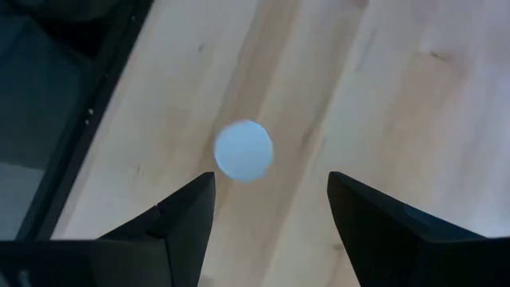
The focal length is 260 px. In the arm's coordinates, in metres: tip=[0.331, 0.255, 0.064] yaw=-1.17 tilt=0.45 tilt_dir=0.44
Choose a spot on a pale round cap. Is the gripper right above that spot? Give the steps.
Pale round cap: at (244, 150)
Going straight down, the gripper lands at: (270, 179)
Offset right in the picture ≈ -0.015 m
Offset up in the picture ≈ 0.016 m
Picture right, in the arm's axes = (cos(yaw), sin(yaw)) = (cos(-1.17), sin(-1.17)) = (0.390, -0.921)
Picture up, in the arm's axes = (-sin(yaw), cos(yaw)) = (0.921, 0.390)
Move = offset right · picture right + offset up · picture up = -0.015 · (0.390, -0.921) + 0.016 · (0.921, 0.390) = (0.009, 0.020) m
Goal = tip + move = (0.331, 0.255) + (0.009, 0.020) = (0.340, 0.275) m
Distance to move = √(0.009² + 0.020²) = 0.022 m
Lined up (within 0.02 m)? 0.022 ≥ 0.02, so no
